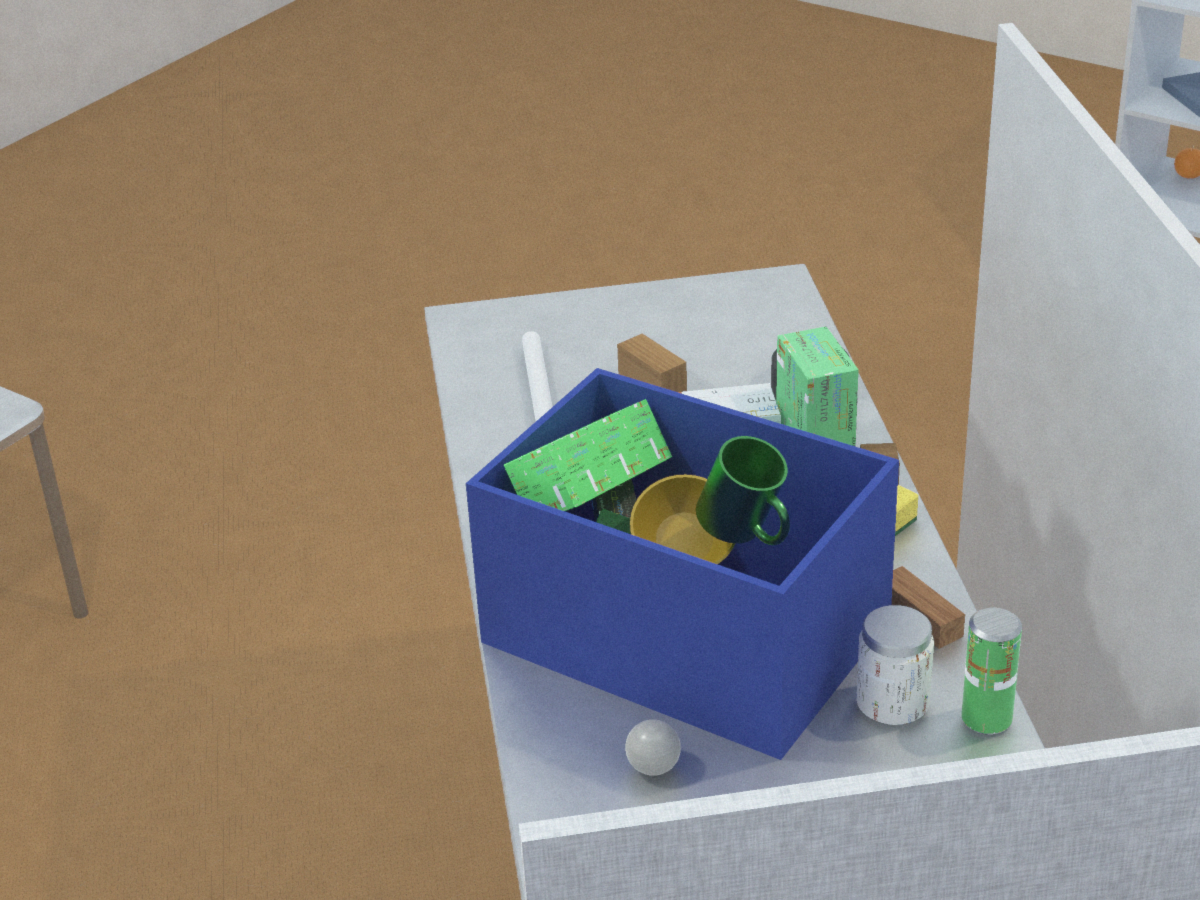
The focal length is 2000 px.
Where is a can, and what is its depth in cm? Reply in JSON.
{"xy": [991, 670], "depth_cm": 202.9}
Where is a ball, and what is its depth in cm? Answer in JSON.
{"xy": [653, 747], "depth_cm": 201.9}
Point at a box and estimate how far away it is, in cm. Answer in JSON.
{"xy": [817, 385], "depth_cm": 236.4}
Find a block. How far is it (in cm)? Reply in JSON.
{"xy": [930, 605], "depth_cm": 220.8}
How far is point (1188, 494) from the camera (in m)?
2.300
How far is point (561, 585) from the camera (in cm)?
211.4
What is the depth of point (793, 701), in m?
2.048
